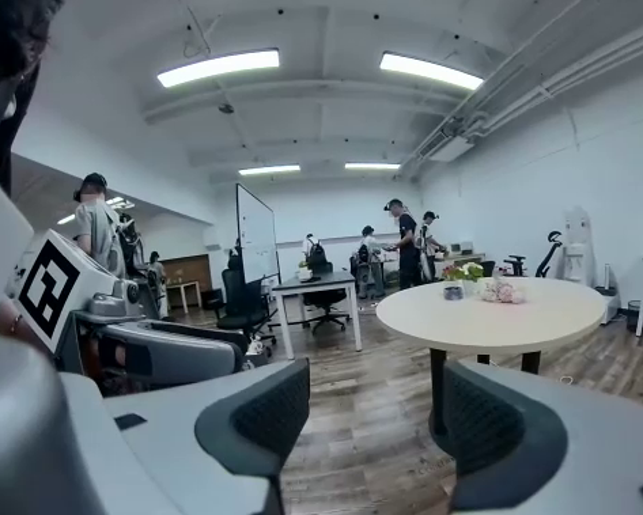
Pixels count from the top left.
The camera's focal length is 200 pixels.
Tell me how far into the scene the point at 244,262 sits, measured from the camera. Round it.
Depth: 188 cm.
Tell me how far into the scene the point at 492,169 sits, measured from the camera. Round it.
Depth: 284 cm.
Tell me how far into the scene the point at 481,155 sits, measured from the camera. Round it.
Depth: 305 cm.
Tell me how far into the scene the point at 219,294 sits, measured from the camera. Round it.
Depth: 567 cm.
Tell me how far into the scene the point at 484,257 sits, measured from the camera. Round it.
Depth: 330 cm.
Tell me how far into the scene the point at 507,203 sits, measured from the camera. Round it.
Depth: 261 cm.
